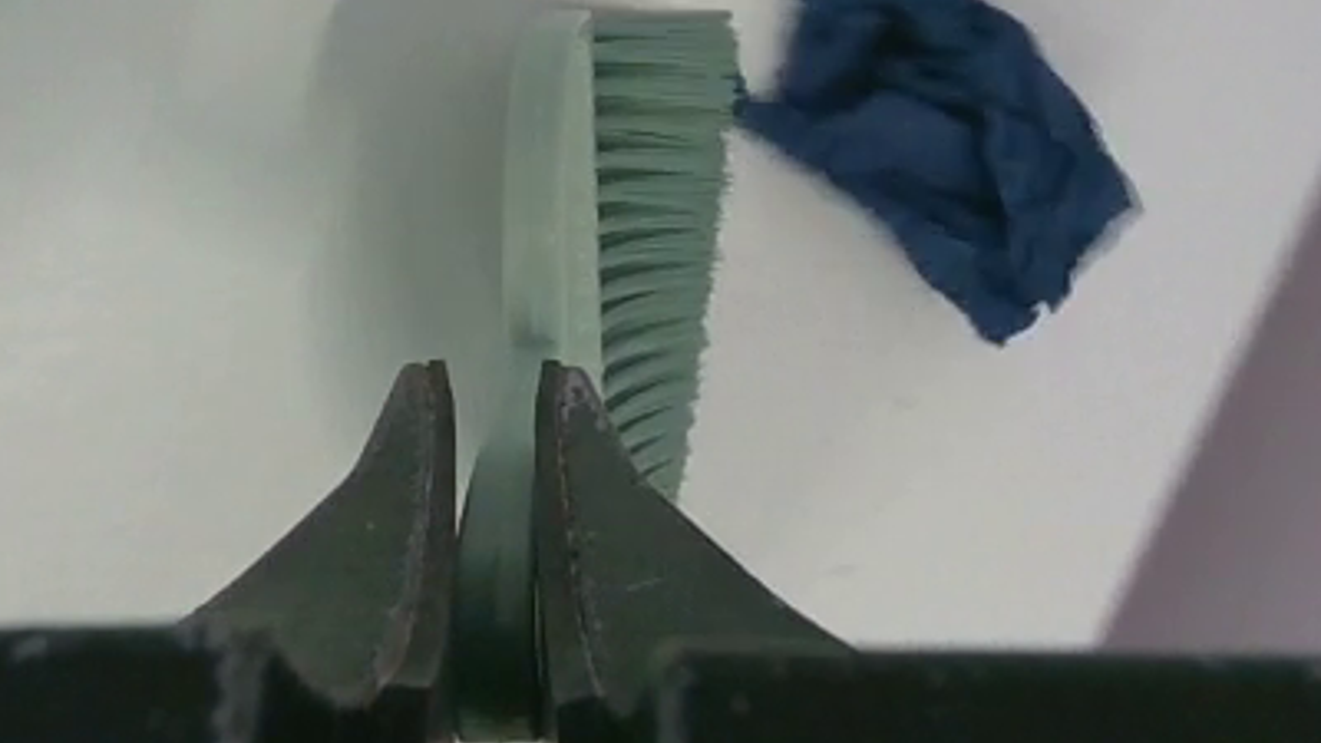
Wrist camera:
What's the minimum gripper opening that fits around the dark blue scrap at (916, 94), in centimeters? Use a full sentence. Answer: A gripper closing on the dark blue scrap at (916, 94) needs an opening of about 5.9 centimeters.
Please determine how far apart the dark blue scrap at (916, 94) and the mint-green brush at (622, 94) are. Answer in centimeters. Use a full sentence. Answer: Between the dark blue scrap at (916, 94) and the mint-green brush at (622, 94), the distance is 9.0 centimeters.
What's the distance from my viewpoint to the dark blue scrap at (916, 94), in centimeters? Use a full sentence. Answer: Relative to the camera, the dark blue scrap at (916, 94) sits at a depth of 30.8 centimeters.
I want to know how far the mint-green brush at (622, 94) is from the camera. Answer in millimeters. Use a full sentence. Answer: The mint-green brush at (622, 94) lies at roughly 258 millimeters from the camera.
